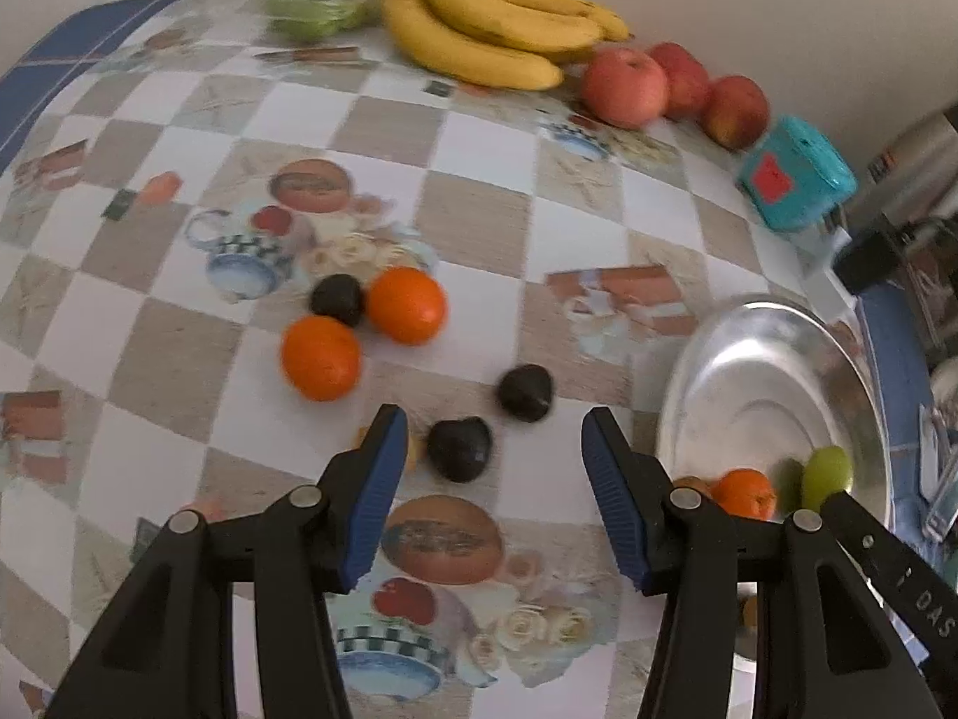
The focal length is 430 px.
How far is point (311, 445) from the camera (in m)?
0.167
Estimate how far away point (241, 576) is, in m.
0.061
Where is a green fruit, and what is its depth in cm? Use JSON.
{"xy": [826, 474], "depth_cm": 17.8}
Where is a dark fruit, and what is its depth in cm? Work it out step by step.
Pixel: (457, 445)
Opposite edges: (427, 455), (492, 446)
Span in pixels = √((492 − 427)² + (455 − 446)²) = 66 px
True span ≈ 2.6 cm
Distance from the camera = focal length × true span ÷ span in pixels = 430 × 2.6 ÷ 66 = 16.9 cm
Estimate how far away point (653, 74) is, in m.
0.291
